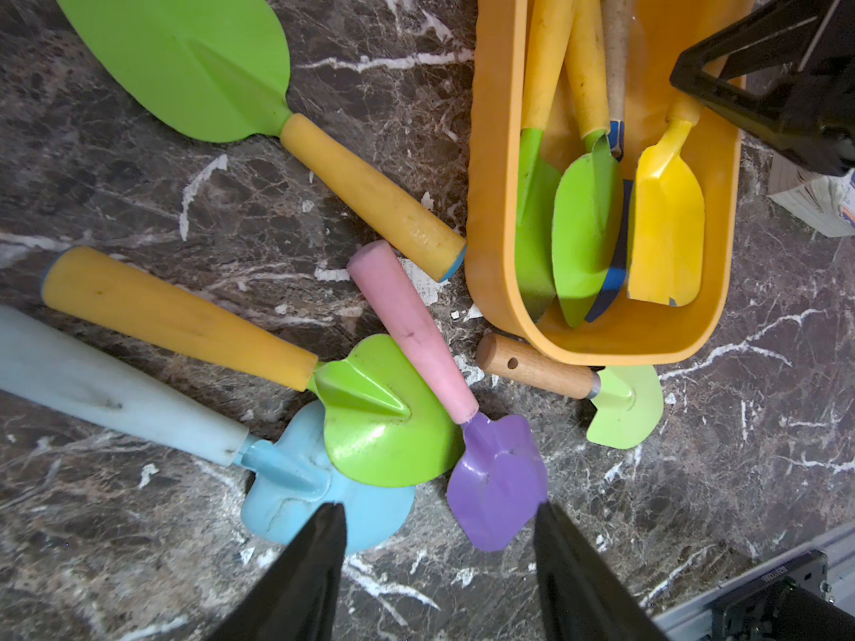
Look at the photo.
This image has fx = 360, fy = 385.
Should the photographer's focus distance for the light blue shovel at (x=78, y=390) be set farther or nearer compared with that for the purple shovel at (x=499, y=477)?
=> nearer
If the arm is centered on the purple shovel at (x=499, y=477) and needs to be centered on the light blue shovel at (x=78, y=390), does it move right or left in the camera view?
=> left
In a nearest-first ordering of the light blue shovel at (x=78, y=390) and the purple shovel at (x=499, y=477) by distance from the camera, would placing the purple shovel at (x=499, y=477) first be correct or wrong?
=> wrong
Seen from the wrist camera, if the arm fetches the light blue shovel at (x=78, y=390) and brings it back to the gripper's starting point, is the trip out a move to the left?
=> yes
